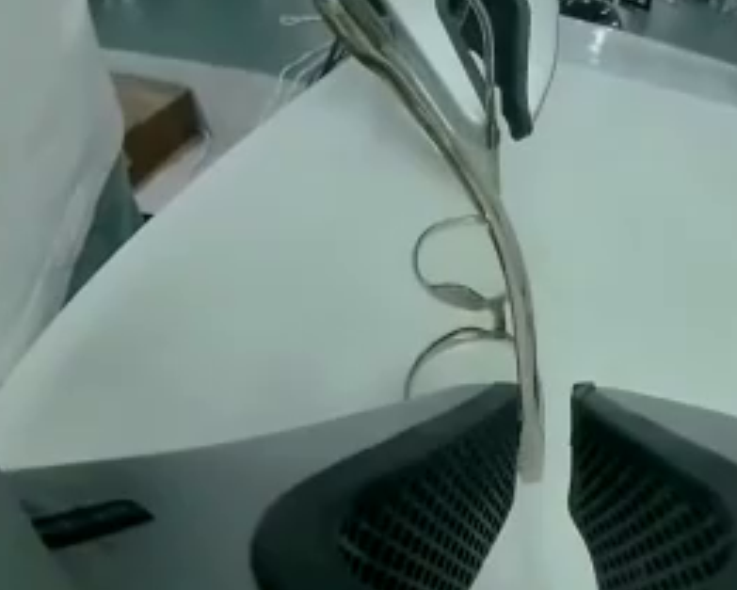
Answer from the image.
distance pixel (261, 249) and pixel (472, 201)
(Unit: centimeters)
11.5cm
depth of pixel (374, 362)
(Unit: centimeters)
18.5cm
ok so pixel (614, 334) and pixel (261, 249), which one is further away from the camera in this shot
pixel (261, 249)
Say which is more distant from the camera: pixel (472, 201) or pixel (650, 63).
pixel (650, 63)
